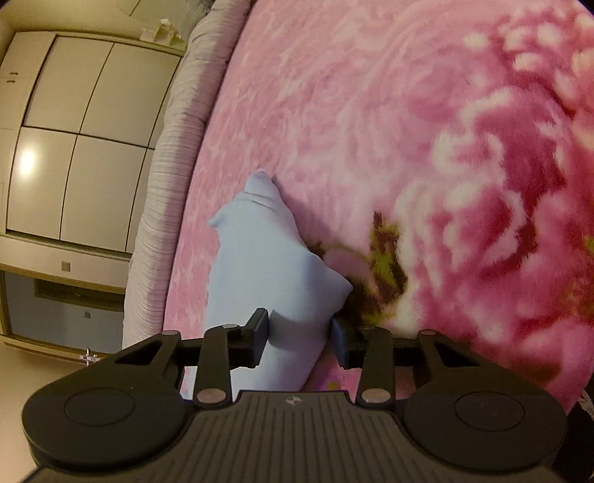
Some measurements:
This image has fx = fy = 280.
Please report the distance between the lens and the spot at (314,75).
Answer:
Close to 23.8 centimetres.
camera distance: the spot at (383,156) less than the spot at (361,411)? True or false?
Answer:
False
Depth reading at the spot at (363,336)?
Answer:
Its depth is about 9.6 centimetres.
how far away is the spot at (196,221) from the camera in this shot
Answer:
I'd say 61.4 centimetres.
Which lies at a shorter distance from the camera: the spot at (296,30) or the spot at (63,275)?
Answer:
The spot at (296,30) is closer to the camera.
